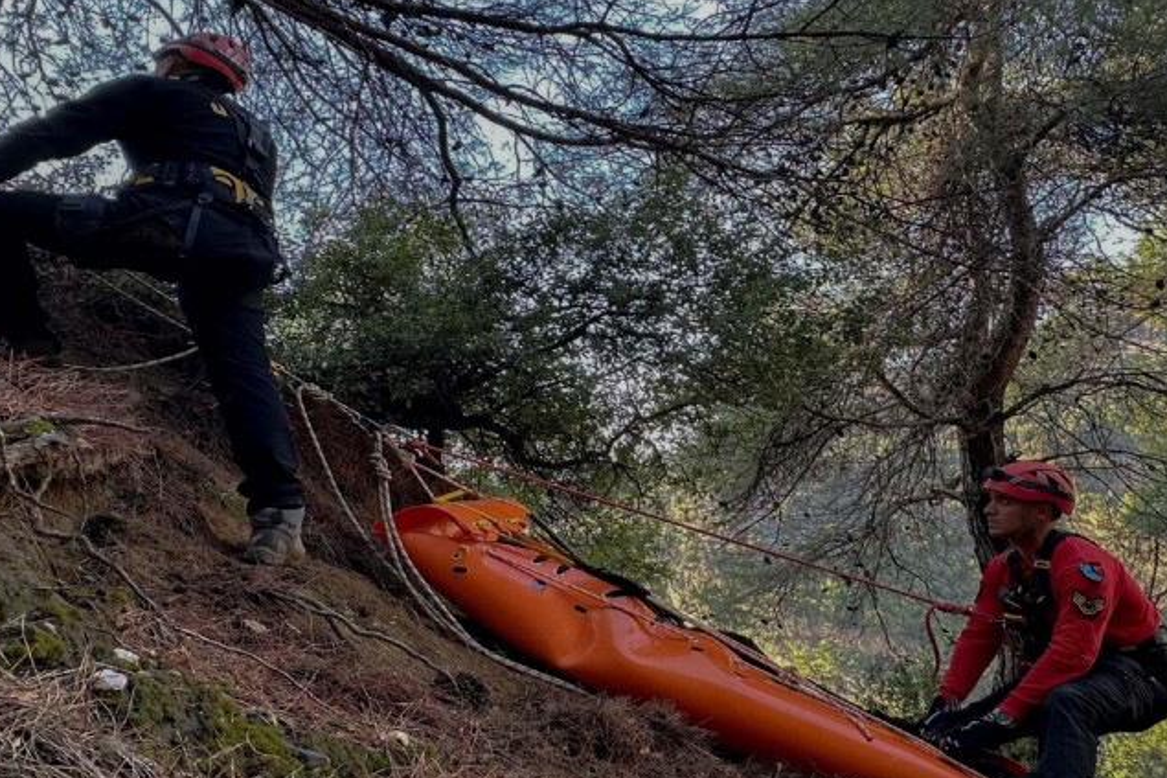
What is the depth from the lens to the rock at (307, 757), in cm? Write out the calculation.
Opposite edges: (289, 750), (330, 762)
Physical size across the view ≈ 9.8 cm
Size in pixels = √((330 - 289)² + (762 - 750)²) = 43 px
Focal length ≈ 970 px
Distance from the camera = focal length × physical size / size in pixels = 970 × 9.8 / 43 = 221.1 cm
